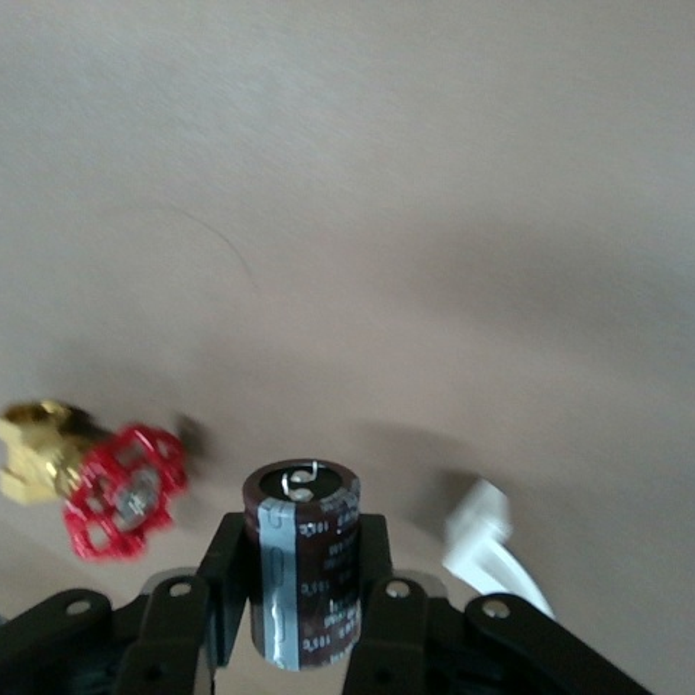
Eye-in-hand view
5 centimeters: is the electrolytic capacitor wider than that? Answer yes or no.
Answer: No.
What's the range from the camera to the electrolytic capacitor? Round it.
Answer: 13 centimeters.
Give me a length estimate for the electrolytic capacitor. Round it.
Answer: 5 centimeters.
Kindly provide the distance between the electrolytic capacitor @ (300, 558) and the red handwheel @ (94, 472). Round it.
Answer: 9 centimeters.
